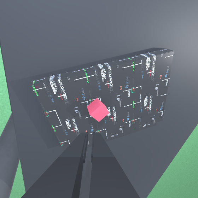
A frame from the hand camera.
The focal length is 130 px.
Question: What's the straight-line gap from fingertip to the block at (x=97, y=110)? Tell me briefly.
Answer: roughly 88 millimetres

